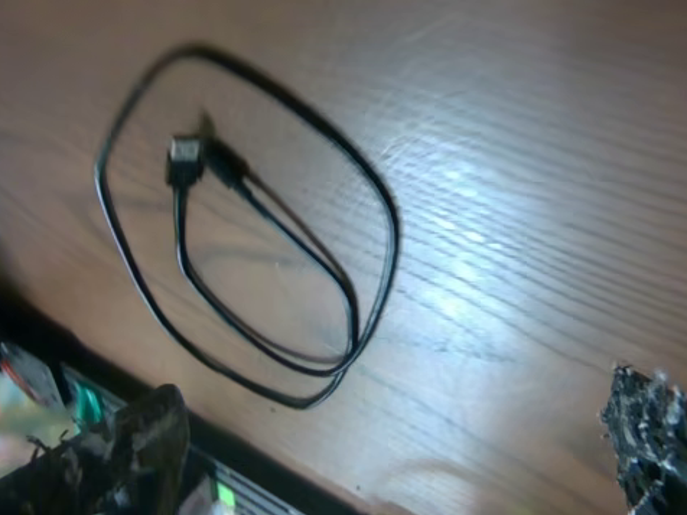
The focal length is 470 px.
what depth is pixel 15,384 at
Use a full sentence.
Seen from the camera, pixel 15,384 lies at a depth of 46.7 centimetres.

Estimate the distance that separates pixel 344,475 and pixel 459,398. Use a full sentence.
As the crow flies, pixel 344,475 to pixel 459,398 is 13.3 centimetres.

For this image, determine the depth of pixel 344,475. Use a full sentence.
Pixel 344,475 is at a depth of 32.1 centimetres.

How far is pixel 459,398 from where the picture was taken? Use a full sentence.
The camera's distance to pixel 459,398 comes out to 23.1 centimetres.

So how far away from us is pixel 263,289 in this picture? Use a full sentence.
Measured from the camera, pixel 263,289 is 26.5 centimetres away.

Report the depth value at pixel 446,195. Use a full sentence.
In this image, the depth of pixel 446,195 is roughly 18.0 centimetres.

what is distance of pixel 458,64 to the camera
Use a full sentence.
Pixel 458,64 appears at a camera distance of 15.4 centimetres.

